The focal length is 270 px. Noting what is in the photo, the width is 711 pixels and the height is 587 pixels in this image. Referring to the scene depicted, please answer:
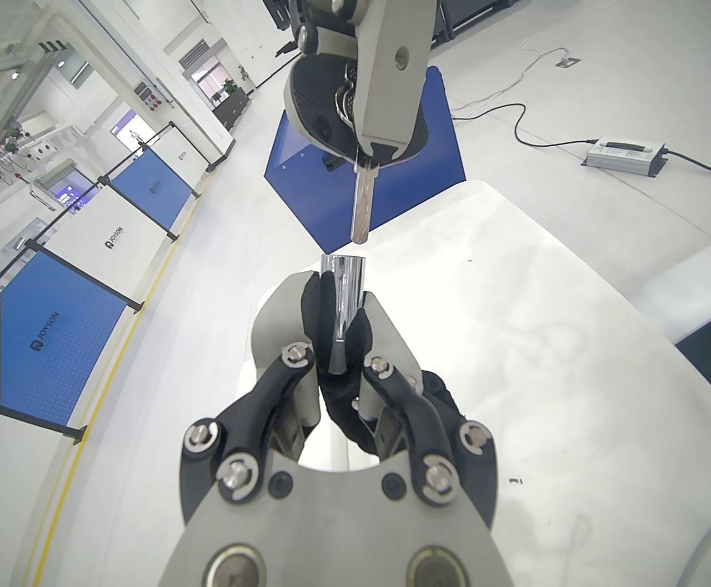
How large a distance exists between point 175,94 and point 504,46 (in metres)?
5.54

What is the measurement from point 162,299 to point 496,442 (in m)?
3.31

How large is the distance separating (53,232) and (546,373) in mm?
3964

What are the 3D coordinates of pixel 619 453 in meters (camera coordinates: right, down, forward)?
(0.265, 0.148, 0.227)

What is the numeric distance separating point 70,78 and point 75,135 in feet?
3.42

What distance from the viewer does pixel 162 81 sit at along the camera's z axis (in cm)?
458.0

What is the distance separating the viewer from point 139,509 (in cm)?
130.3

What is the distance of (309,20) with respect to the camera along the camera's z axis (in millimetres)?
98

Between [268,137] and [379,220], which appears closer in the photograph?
[379,220]

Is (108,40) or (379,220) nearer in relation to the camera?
(379,220)

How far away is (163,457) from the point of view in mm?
1437

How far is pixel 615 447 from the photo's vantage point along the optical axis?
231mm

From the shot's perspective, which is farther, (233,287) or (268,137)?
(268,137)

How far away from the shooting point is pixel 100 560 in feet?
4.03

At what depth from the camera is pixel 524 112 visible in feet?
5.29

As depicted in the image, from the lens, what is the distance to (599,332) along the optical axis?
293mm

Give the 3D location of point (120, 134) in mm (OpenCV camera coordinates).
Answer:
(-4513, -3360, 5113)
